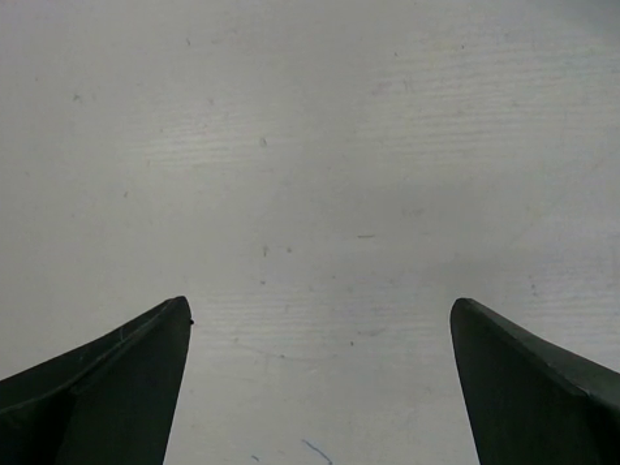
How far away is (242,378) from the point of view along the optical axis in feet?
1.09

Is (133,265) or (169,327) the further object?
(133,265)

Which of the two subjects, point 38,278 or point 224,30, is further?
point 38,278

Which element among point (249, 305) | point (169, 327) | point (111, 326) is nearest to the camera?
point (169, 327)

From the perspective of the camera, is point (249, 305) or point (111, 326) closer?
point (249, 305)

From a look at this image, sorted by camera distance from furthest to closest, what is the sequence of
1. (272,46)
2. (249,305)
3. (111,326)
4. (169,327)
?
1. (111,326)
2. (249,305)
3. (272,46)
4. (169,327)

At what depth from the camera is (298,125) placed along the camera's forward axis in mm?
300

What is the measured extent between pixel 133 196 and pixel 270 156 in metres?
0.10

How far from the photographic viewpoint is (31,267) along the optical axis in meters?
0.36

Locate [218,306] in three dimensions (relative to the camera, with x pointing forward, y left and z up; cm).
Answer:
(32.9, 5.9, -4.8)

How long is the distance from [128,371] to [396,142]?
21.7cm

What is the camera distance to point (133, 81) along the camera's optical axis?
1.064 ft

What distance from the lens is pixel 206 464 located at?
0.35 m

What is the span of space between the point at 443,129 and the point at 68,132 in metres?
0.24

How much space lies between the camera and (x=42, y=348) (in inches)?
14.63

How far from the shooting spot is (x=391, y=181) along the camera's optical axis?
290mm

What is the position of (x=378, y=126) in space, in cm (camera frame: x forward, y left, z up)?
(28.8, -3.8, 5.9)

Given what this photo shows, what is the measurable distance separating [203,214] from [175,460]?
17.6cm

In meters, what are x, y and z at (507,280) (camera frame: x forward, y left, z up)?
(0.280, -0.110, -0.027)

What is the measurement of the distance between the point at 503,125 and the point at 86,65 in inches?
10.12

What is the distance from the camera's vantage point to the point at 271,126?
304 millimetres

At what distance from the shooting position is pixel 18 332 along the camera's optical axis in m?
0.38

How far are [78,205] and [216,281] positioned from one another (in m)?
0.11
